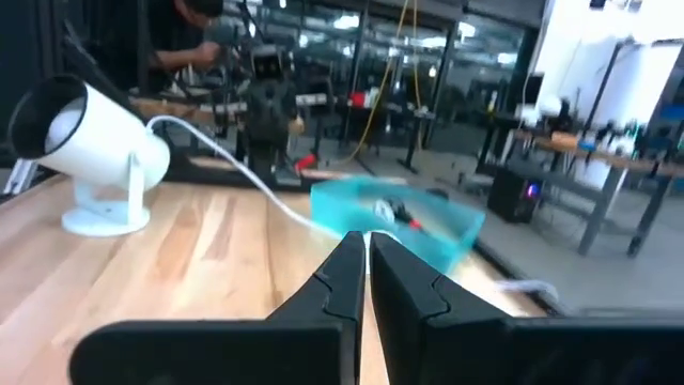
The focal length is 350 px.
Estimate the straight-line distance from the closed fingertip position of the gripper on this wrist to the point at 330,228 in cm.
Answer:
46.6

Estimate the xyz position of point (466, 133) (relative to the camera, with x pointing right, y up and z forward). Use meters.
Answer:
(1.766, 0.816, 4.891)

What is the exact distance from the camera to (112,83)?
61.4 cm

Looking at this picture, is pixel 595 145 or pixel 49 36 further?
pixel 595 145

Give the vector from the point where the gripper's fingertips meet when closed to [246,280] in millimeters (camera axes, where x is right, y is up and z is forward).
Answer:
(-123, -88, 306)

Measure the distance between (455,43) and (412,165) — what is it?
67.72 inches

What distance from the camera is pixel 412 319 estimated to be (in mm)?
66

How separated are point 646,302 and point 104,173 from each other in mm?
3136

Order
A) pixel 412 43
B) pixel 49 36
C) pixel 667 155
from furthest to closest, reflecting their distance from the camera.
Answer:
1. pixel 412 43
2. pixel 667 155
3. pixel 49 36

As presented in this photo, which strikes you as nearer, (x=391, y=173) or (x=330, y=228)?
(x=330, y=228)

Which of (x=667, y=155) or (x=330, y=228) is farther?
(x=667, y=155)

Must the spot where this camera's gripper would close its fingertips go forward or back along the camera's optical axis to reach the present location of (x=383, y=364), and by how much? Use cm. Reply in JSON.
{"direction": "forward", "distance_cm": 21.9}

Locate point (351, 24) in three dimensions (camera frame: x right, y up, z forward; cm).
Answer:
(13.4, 215.7, 448.8)

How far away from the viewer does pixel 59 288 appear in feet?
1.140

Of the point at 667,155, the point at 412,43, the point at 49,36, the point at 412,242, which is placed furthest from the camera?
the point at 412,43

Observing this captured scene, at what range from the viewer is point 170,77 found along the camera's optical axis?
6.032 feet

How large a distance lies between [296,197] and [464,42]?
186.91 inches

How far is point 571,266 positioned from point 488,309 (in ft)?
10.598

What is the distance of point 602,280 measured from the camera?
256.0 cm

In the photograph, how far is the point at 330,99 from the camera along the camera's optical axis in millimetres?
552

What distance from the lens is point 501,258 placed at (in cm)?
54.6

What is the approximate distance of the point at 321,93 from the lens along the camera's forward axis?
0.550 m

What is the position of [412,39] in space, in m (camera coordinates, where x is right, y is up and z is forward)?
(0.943, 2.013, 4.598)

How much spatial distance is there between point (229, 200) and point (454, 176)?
4.327 m

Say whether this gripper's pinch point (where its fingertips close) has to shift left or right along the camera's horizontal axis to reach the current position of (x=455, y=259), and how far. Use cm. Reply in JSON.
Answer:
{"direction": "right", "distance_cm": 15.0}

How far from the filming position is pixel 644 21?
3.747 m

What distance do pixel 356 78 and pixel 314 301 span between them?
15.829ft
